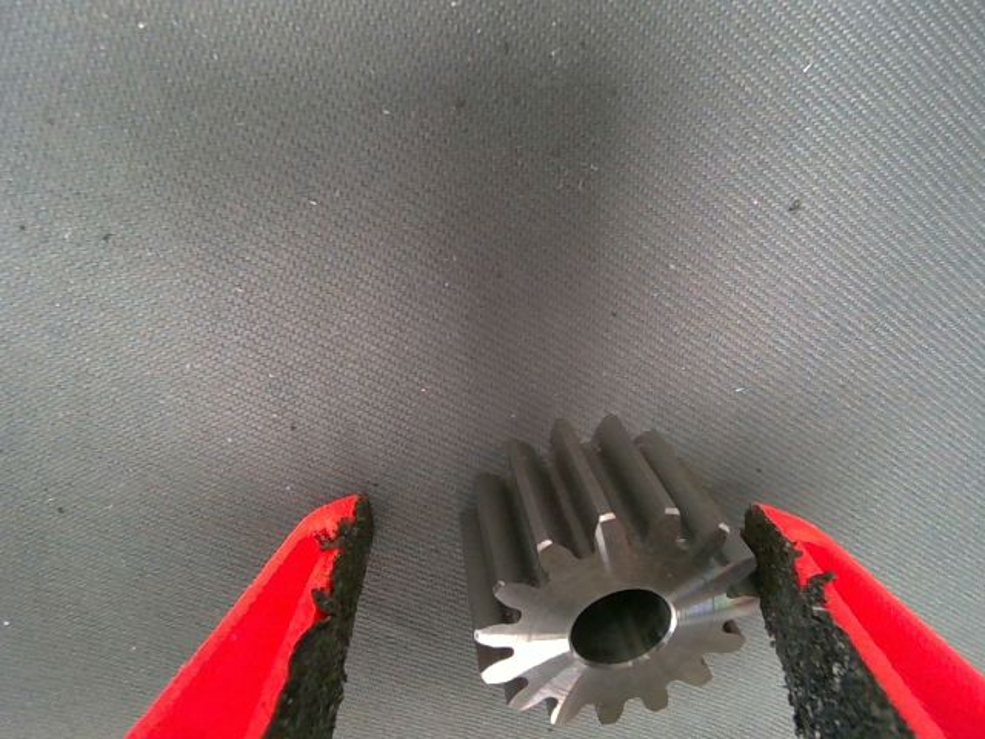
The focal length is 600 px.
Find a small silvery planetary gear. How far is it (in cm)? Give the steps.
Pixel: (607, 568)
Edges: (469, 582), (751, 556)
Span in the image = sqrt((751 - 469)^2 + (582 - 556)^2) = 283 px
Physical span ≈ 4.0 cm
Depth = focal length * physical span / span in the image = 600 * 4.0 / 283 = 8.5 cm
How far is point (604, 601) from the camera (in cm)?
9.1
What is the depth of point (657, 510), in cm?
7.7
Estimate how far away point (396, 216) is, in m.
0.079
